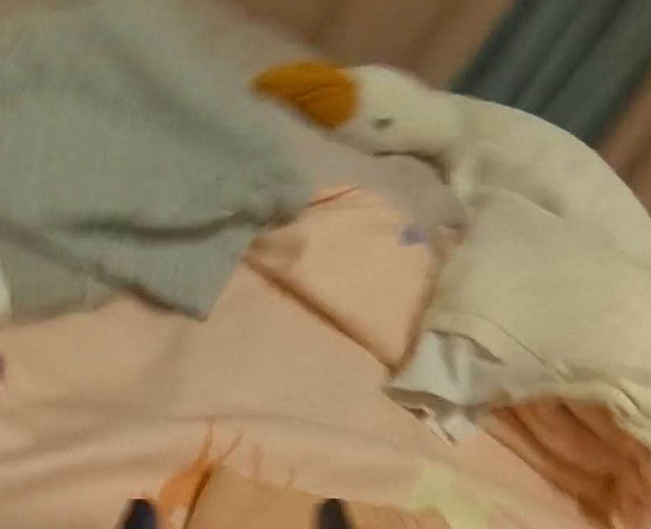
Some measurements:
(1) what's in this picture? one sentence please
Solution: a blurry close-up of a soft toy bird and some pale fabric or clothing lying on a pinkish printed cloth, with two dark gripper tips at the bottom edge.
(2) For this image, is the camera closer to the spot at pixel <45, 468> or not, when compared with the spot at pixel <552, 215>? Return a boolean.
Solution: True
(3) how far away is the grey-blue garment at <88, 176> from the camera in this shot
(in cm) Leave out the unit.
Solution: 24.7
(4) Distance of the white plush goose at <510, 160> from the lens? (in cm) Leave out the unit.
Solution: 66.2
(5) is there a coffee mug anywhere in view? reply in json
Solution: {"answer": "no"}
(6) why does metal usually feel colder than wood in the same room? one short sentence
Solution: metal conducts heat away from your skin faster than wood does.
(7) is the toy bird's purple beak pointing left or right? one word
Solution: left, though it's orange
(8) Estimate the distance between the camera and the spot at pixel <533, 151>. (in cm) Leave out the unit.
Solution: 66.5
